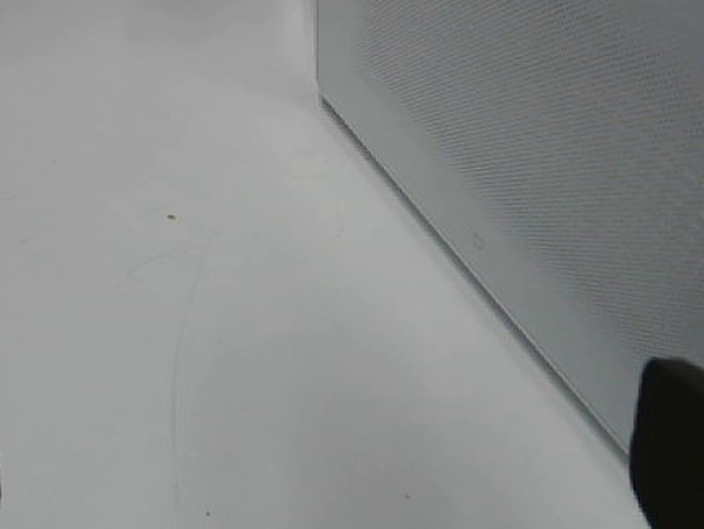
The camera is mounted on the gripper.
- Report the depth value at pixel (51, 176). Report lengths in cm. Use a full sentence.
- The z-distance from the camera to pixel (51, 176) is 50.6 centimeters.
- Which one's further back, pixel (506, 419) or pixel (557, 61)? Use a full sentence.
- In terms of distance to the camera, between pixel (506, 419) and pixel (557, 61) the larger belongs to pixel (506, 419).
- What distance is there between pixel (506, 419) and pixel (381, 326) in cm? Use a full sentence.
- The real-world distance between pixel (506, 419) and pixel (381, 326) is approximately 8.1 centimeters.
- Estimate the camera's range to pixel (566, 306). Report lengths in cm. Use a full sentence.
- The distance from the camera to pixel (566, 306) is 38.2 centimeters.
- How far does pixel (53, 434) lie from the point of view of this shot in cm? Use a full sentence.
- In this image, the depth of pixel (53, 434) is roughly 39.6 centimeters.
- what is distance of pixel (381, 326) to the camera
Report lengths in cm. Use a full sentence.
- In this image, the depth of pixel (381, 326) is roughly 44.0 centimeters.
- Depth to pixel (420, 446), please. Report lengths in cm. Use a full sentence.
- Measured from the camera, pixel (420, 446) is 39.7 centimeters away.
